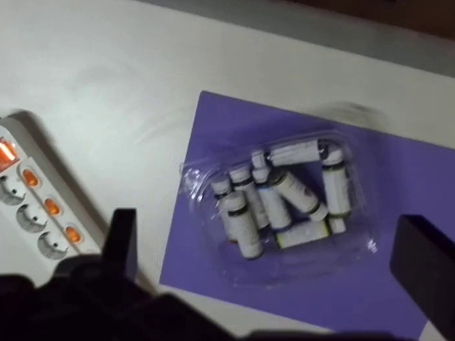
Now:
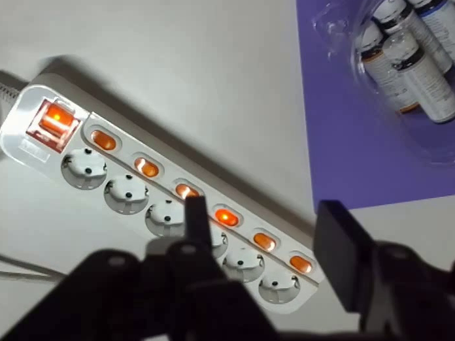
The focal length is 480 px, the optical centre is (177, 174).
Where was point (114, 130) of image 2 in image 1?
[39, 174]
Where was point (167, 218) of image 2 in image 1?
[55, 244]
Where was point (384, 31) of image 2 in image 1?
[233, 187]
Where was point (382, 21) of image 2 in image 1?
[234, 181]
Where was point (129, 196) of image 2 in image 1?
[35, 219]
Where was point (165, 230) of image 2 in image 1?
[50, 252]
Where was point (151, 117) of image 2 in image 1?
[72, 173]
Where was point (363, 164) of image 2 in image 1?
[200, 263]
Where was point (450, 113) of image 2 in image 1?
[252, 254]
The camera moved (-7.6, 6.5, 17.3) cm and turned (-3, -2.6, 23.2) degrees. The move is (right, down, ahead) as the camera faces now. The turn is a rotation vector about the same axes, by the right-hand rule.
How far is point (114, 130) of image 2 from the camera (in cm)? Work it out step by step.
Match in image 1: (39, 174)
Lens distortion: small
Without the rotation = (39, 174) rotated by (3, 2.6, -23.2) degrees = (68, 199)
Parallax in y = 199 - 130 = 69 px
Pixels from centre = 199 - 174 = 25 px
Depth = (focal length * move down - pixels from centre * move ahead) / parallax = (480 * 6.5 - 25 * 17.3) / 69 = (3120 - 432.5) / 69 = 2687.5 / 69 = 38.9 cm
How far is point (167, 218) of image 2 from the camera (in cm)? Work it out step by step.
Match in image 1: (55, 244)
Lens distortion: small
Without the rotation = (55, 244) rotated by (3, 2.6, -23.2) degrees = (110, 256)
Parallax in x = 110 - 167 = -57 px
Pixels from centre = 110 - 177 = -67 px
Depth = (focal length * move right - pixels from centre * move ahead) / parallax = (480 * (-7.6) - (-67) * 17.3) / (-57) = (-3648 - (-1159.1)) / (-57) = -2488.9 / (-57) = 43.7 cm
